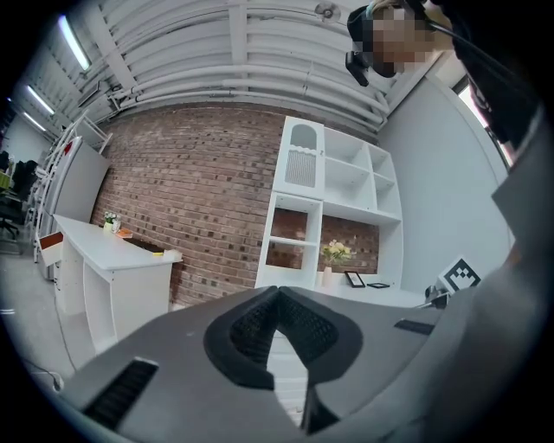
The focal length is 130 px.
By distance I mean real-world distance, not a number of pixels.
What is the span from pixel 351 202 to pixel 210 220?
112.9cm

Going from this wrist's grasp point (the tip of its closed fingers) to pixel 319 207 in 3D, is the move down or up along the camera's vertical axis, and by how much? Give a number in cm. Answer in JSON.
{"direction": "up", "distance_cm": 12.4}

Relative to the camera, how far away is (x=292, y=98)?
111.1cm

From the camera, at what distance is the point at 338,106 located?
1139 mm

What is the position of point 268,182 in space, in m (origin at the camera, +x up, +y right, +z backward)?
(0.297, -0.060, -1.032)

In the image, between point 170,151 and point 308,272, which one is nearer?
point 308,272

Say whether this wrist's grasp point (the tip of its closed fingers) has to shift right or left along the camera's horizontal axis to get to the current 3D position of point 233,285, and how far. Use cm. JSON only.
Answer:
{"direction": "left", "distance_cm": 31.2}

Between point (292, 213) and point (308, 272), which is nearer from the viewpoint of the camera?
point (308, 272)

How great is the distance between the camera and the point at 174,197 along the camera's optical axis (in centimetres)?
91.5

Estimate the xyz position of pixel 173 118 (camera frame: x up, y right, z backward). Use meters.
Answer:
(1.217, -1.225, -1.077)

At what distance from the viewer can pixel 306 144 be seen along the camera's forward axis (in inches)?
30.62

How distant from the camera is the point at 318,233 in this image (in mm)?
668

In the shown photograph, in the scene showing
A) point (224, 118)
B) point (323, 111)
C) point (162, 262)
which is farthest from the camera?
point (323, 111)

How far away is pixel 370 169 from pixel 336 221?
0.49 meters

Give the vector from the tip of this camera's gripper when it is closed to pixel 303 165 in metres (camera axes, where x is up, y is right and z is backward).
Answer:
(0.377, 0.154, -0.629)

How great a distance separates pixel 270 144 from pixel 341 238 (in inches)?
40.85

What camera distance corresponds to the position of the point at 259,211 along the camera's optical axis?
38.40 inches

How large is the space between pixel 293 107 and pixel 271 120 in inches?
15.11

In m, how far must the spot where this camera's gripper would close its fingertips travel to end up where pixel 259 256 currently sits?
0.83

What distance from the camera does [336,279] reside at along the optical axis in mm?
841

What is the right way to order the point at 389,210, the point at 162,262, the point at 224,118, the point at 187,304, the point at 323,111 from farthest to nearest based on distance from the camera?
the point at 323,111
the point at 224,118
the point at 389,210
the point at 187,304
the point at 162,262

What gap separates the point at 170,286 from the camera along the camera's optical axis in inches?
30.57

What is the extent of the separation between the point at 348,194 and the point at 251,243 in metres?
0.88

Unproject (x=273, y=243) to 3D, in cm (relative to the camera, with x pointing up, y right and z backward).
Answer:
(-17.3, -2.3, -93.3)

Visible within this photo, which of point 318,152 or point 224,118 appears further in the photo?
point 224,118

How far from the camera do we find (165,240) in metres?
0.84

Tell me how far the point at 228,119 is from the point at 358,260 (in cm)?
185.5
